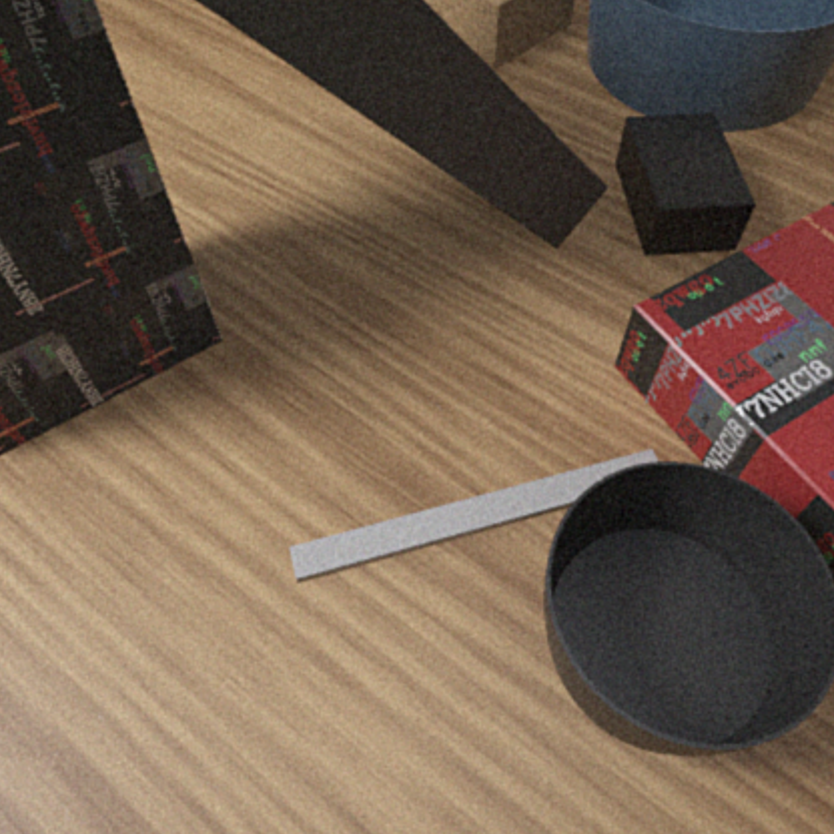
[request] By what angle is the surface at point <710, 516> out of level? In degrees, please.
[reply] 82
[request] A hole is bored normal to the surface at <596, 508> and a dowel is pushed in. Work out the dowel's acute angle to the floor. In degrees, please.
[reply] 6
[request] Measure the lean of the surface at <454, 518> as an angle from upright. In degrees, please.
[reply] 90
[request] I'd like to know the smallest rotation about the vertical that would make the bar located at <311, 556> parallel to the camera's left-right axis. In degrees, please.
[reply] 15
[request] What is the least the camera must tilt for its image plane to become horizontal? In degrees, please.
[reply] 32
